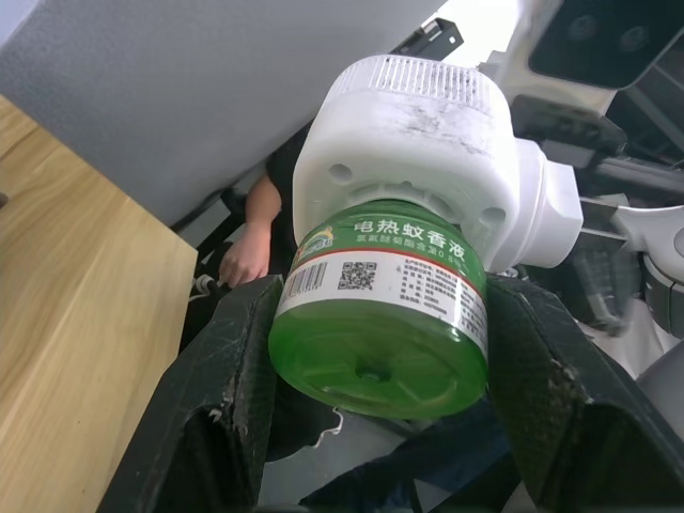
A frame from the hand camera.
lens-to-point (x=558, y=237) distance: 12.4 centimetres
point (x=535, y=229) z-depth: 12.2 centimetres
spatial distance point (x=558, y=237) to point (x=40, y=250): 37.4 centimetres
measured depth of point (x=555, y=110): 16.0 centimetres
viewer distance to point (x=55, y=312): 31.4 centimetres
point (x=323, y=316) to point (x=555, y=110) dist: 14.0 centimetres
